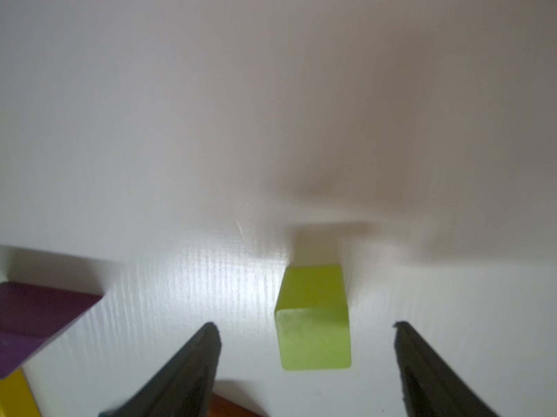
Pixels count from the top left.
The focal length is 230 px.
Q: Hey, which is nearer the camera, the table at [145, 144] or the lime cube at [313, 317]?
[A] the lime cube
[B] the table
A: A
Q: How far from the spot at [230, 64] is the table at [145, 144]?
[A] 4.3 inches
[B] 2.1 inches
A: B
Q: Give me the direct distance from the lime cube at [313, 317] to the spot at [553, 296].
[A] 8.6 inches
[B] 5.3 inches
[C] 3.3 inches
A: B
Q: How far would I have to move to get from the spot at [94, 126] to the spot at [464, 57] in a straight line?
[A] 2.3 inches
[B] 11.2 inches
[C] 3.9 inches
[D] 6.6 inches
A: D
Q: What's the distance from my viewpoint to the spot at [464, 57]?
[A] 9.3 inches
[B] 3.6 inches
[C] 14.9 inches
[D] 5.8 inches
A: B
